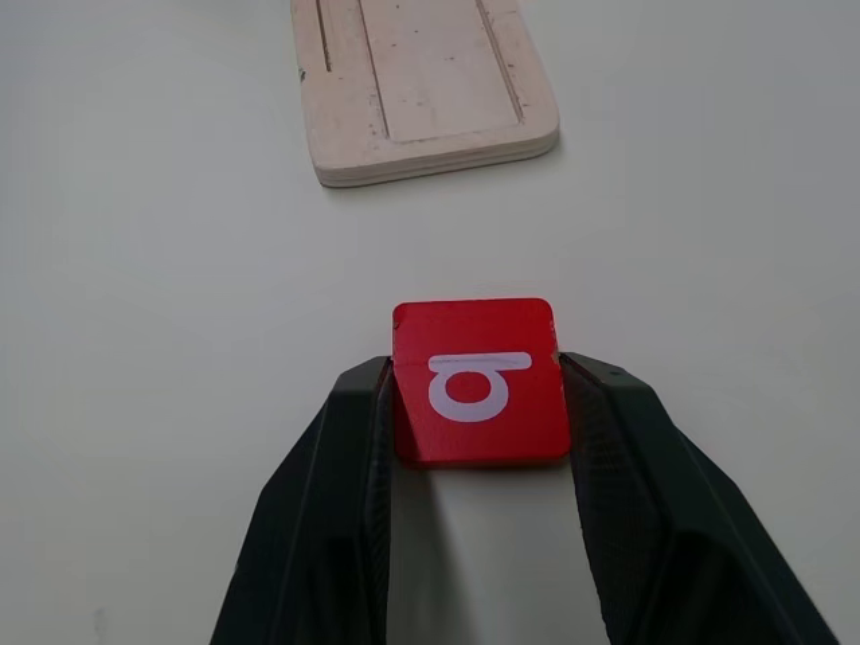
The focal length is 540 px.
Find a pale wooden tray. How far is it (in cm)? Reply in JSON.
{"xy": [419, 86], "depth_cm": 12.9}
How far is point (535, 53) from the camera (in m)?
0.133
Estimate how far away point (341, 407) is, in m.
0.076
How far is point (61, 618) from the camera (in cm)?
8.8
